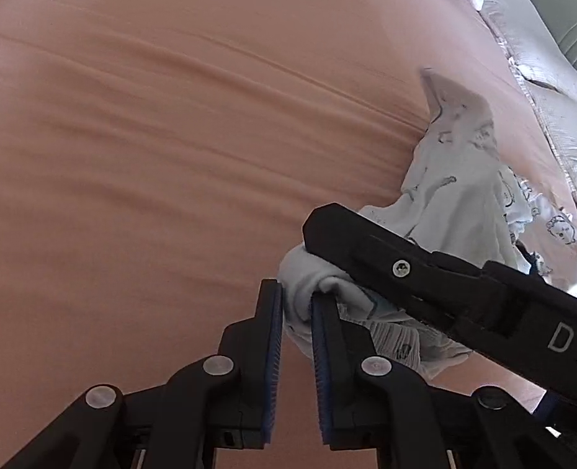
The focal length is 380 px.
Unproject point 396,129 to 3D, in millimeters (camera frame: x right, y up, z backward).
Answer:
(98, 93, -323)

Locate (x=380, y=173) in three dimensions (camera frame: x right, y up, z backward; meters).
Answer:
(0.071, 0.047, -0.286)

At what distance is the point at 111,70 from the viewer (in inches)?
7.93

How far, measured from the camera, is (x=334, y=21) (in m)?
0.352

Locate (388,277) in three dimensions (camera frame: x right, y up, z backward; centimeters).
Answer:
(2.8, -1.2, -10.4)

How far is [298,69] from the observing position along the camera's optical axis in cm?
28.8

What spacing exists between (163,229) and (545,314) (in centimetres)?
16.8

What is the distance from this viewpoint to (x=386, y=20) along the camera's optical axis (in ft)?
1.365

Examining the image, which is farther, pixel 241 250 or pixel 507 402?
pixel 241 250

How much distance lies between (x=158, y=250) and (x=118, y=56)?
13.2cm

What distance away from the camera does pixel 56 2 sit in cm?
19.4

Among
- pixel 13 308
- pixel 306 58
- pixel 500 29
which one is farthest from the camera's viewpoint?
pixel 500 29

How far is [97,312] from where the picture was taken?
155 mm

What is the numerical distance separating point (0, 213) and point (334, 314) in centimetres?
15.7

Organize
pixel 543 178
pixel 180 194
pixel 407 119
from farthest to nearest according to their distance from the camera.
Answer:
pixel 543 178 → pixel 407 119 → pixel 180 194

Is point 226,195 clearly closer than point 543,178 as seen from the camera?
Yes

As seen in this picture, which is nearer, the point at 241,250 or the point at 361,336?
the point at 361,336

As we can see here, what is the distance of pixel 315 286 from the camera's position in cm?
11.7

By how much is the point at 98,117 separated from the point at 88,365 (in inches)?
5.18

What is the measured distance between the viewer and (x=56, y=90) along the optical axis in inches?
7.00

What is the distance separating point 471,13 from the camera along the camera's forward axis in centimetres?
68.7

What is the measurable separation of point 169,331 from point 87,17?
21.2cm

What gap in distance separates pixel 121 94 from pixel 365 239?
172 mm
